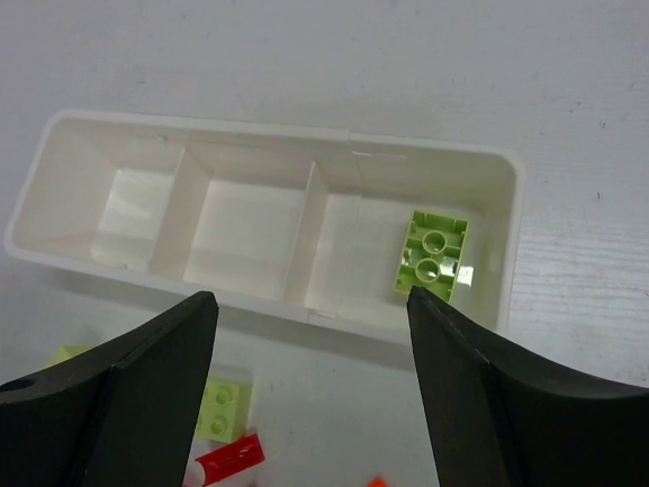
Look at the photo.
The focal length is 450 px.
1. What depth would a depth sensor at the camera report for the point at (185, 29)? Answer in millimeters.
356 mm.
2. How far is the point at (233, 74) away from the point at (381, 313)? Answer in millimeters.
209 mm.
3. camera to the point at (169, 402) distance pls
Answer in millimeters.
105 mm.
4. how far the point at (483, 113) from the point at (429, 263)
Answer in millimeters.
110 mm.
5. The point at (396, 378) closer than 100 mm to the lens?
No.
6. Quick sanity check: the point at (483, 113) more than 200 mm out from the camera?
Yes.
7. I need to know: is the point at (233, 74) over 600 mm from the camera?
No.
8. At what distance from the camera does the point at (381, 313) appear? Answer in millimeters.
260 mm.
